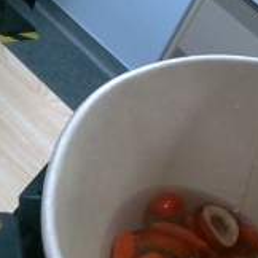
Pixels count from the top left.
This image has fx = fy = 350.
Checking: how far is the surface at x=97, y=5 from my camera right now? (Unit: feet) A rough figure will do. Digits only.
6
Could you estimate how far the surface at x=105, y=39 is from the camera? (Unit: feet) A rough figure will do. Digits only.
6
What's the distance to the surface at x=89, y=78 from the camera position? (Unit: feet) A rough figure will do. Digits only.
5
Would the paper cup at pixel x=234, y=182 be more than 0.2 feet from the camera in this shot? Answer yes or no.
Yes.
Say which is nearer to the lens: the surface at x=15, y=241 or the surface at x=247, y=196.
surface at x=15, y=241
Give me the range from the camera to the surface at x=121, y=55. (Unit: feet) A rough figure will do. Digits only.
6
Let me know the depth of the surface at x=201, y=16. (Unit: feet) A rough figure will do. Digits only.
5
